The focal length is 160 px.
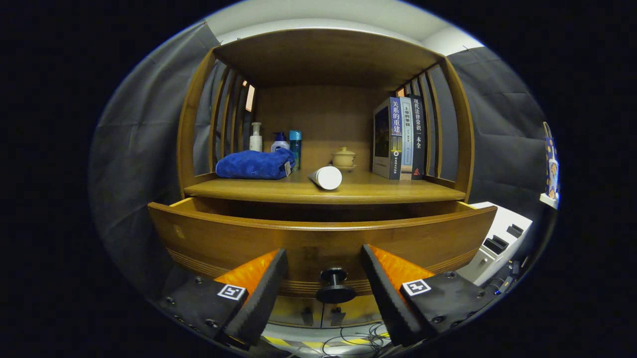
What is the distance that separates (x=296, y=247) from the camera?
0.475 feet

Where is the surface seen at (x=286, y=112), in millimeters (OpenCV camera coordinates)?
(-130, -303, 521)

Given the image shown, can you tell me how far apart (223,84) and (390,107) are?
1.447ft

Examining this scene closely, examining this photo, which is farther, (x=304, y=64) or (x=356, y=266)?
(x=304, y=64)

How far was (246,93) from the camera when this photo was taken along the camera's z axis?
41.3cm

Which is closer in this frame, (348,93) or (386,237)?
(386,237)

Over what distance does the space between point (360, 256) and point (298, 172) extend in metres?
0.363

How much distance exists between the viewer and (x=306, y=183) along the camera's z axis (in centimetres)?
31.3

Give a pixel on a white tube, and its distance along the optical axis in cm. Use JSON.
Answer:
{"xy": [326, 177], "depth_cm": 24.6}

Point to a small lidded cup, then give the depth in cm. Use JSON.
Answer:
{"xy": [344, 157], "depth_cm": 46.7}

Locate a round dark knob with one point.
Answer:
[335, 286]

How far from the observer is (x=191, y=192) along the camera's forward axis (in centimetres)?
23.0

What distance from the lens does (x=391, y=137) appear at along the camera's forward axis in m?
0.361

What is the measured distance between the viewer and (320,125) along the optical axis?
1.751 feet

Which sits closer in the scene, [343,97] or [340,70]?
[340,70]

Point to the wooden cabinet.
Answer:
(323,59)

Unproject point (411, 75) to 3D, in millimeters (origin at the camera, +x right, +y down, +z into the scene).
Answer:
(280, -397, 338)

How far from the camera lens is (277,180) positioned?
336mm

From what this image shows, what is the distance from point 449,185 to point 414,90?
35.4cm

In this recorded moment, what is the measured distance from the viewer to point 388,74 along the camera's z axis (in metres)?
0.370

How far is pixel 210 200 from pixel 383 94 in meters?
0.683

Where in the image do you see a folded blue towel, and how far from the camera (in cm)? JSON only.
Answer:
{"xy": [255, 163], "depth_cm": 32.9}
